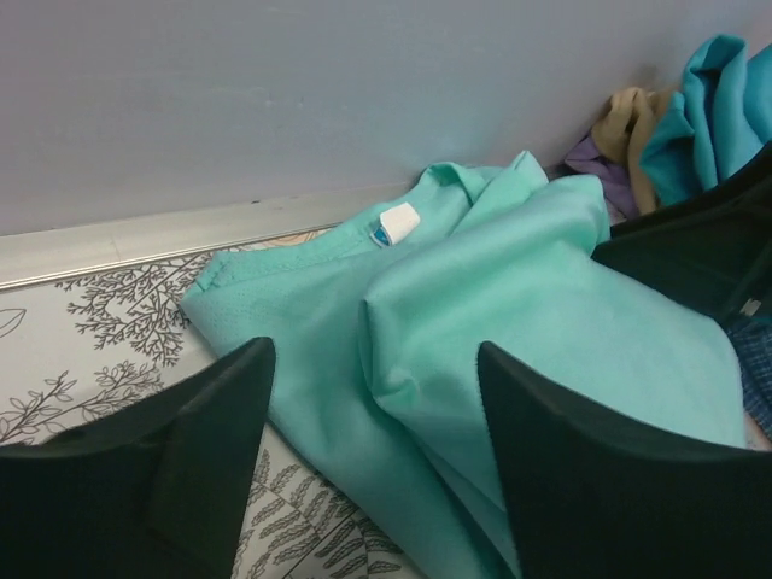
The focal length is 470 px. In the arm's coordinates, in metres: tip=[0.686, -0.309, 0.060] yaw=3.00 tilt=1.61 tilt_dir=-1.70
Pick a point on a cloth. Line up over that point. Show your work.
Cloth: pixel (714, 127)
Going straight down, the gripper lands at: (372, 351)
Gap right in the image ≈ 0.242 m
Gap up in the image ≈ 0.236 m
Image right, in the arm's axes = (cos(yaw), sin(yaw)) = (cos(3.00), sin(3.00)) = (-0.990, 0.141)
Image up, in the arm's axes = (-sin(yaw), cos(yaw)) = (-0.141, -0.990)
Move = gap right × image right + gap up × image up = 0.242 × (-0.990, 0.141) + 0.236 × (-0.141, -0.990) = (-0.273, -0.200) m
New position = tip + move = (0.686, -0.309) + (-0.273, -0.200) = (0.413, -0.509) m
Length of the move = √((-0.273)² + (-0.200)²) = 0.338 m
Lined up before the move (within 0.02 m)? 0.338 ≥ 0.02, so no
